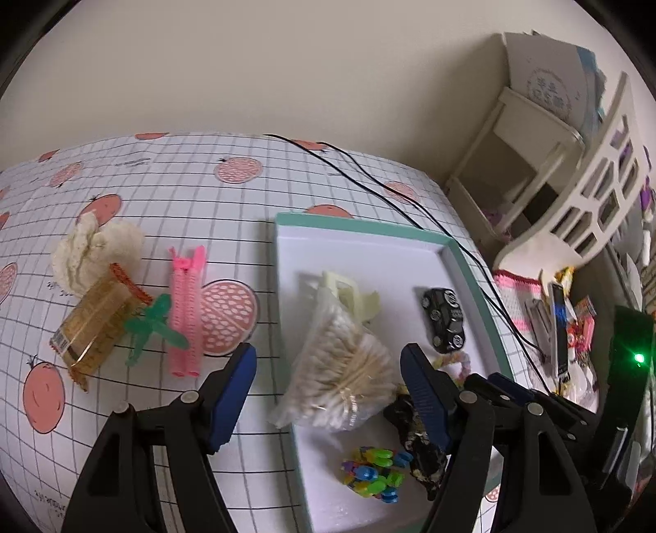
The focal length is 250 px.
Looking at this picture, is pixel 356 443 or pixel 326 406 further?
pixel 356 443

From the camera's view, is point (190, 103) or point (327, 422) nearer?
point (327, 422)

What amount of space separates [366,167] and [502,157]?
0.40 m

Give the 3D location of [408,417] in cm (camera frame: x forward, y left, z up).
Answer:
(15.5, -5.8, -9.7)

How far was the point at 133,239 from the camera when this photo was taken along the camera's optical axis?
0.579 ft

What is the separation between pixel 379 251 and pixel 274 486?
0.25 metres

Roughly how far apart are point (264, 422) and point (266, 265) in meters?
0.14

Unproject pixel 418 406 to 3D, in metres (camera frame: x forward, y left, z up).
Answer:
(0.087, -0.036, -0.049)

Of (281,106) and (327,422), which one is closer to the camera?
(327,422)

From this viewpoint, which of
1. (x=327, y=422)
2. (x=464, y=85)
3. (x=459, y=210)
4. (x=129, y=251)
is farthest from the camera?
(x=459, y=210)

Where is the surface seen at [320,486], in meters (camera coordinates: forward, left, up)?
(0.135, 0.005, -0.144)

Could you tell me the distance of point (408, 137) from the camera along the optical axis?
1.468 feet

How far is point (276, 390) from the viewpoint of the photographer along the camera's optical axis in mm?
171

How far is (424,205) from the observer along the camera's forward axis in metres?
0.39

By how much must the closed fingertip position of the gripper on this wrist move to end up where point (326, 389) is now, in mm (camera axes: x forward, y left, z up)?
(3, 0, -26)

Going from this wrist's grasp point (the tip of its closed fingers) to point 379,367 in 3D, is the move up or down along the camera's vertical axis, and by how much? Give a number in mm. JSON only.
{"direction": "down", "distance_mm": 23}

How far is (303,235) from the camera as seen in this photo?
0.838 feet

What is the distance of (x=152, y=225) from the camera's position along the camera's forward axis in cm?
21.5

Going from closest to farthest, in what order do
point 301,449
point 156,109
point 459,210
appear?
point 301,449, point 156,109, point 459,210

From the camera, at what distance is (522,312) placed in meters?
0.34

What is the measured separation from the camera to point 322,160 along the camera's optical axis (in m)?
0.37

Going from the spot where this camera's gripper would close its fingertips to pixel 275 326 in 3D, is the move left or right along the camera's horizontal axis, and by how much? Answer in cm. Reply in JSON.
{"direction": "left", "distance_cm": 4.1}

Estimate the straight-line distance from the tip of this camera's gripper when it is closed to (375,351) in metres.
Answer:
0.05

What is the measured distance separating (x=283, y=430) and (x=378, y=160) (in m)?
0.46

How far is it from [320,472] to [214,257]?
0.20m

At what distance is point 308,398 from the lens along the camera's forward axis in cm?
12.7

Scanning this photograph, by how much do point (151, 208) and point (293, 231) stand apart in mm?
170
